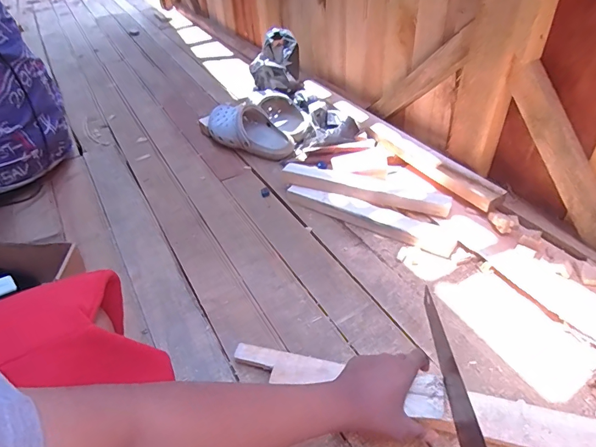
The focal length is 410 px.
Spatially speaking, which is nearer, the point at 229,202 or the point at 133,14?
the point at 229,202

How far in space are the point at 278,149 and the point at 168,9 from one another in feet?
5.186

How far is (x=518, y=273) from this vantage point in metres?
0.724

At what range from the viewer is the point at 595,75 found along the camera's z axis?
0.657m

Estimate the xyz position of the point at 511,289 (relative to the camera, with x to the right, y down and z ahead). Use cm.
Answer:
(36.5, 11.3, 70.6)

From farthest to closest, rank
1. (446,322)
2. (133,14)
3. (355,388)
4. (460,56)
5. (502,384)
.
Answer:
(133,14) > (460,56) > (446,322) > (502,384) > (355,388)

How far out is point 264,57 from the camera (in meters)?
1.214

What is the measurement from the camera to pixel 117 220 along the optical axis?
3.018ft

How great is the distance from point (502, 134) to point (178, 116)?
37.19 inches

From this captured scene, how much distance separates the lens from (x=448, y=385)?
1.706 ft

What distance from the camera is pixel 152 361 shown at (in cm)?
48.6

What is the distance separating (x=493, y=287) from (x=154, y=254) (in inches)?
25.27

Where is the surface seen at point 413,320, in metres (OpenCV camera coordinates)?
(0.191, 0.161, 0.682)

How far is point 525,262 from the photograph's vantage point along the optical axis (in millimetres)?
737

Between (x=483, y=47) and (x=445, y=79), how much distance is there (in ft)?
0.492

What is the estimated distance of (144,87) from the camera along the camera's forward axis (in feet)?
4.880

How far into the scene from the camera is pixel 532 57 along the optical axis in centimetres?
70.8

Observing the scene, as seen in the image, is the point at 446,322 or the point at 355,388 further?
the point at 446,322

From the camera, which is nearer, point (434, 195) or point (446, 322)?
point (446, 322)

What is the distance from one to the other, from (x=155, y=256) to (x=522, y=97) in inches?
29.75

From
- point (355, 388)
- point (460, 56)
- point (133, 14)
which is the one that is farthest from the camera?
point (133, 14)

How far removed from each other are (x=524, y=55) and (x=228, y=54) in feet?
4.258

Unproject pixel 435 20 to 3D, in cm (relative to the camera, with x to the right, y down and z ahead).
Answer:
(29.6, -43.9, 88.9)
